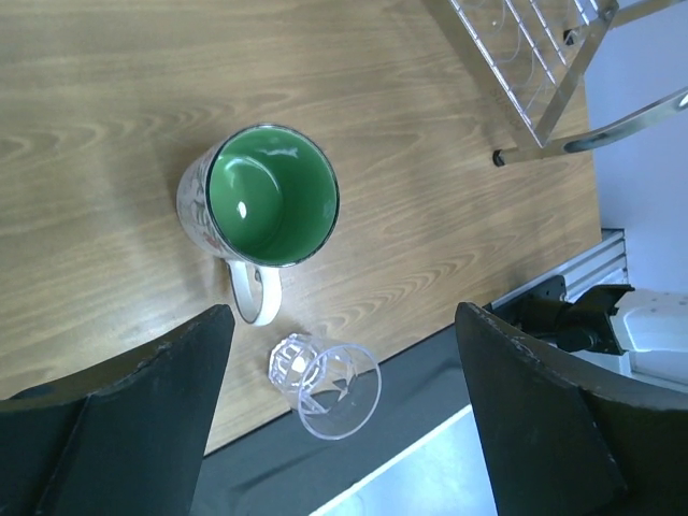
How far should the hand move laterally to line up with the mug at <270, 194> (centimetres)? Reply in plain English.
Taken left-right from the claw, the mug at <270, 194> is located 6.9 cm left.

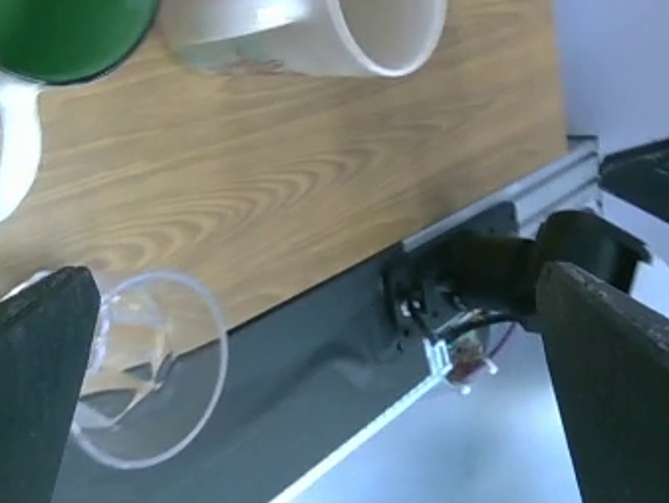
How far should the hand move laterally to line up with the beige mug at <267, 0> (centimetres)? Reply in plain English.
Taken left-right from the claw, the beige mug at <267, 0> is located 2.0 cm left.

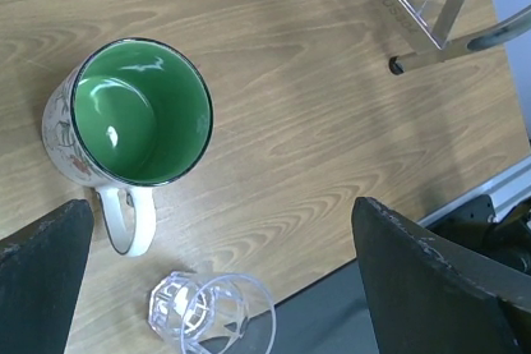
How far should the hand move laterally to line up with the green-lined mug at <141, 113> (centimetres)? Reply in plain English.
Taken left-right from the claw, the green-lined mug at <141, 113> is located 7.0 cm left.

